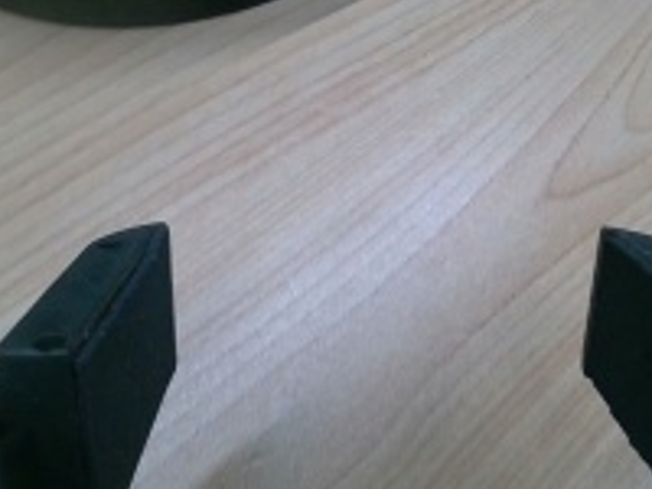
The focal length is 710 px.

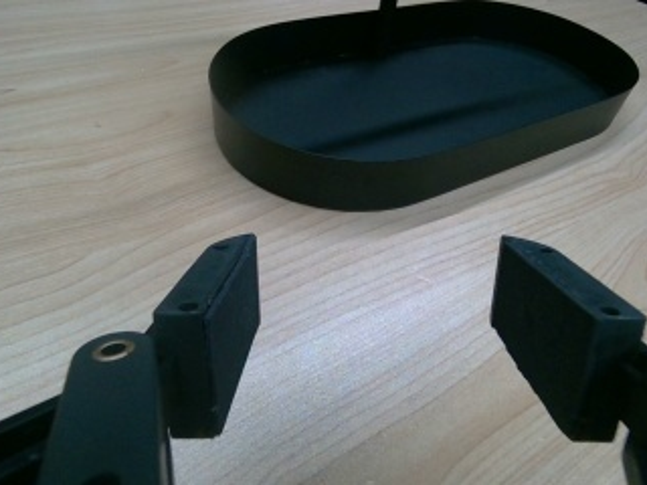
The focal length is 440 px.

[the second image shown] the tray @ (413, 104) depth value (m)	0.28
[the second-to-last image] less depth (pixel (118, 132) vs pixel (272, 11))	pixel (118, 132)
